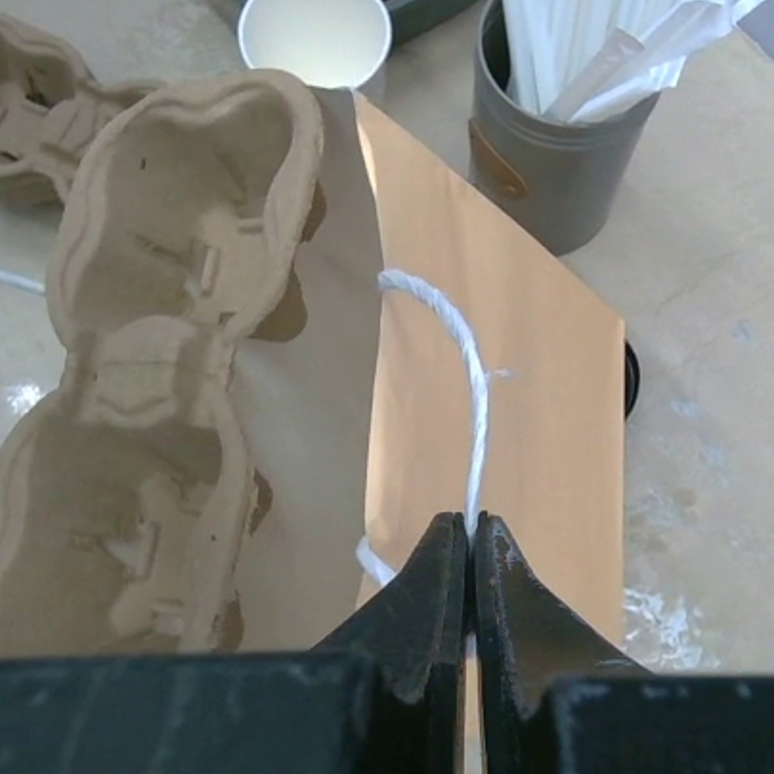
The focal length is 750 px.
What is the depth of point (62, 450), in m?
0.247
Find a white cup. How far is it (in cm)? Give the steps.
Position in the image: (318, 25)
Edge pixels: (242, 12), (390, 42)
Apparent size = √((390 - 242)² + (42 - 12)²) = 151 px
Physical size ≈ 8.8 cm
Depth = focal length · physical size / apparent size = 750 · 8.8 / 151 = 43.7 cm
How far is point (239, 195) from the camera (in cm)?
28.5
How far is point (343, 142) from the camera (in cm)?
23.5
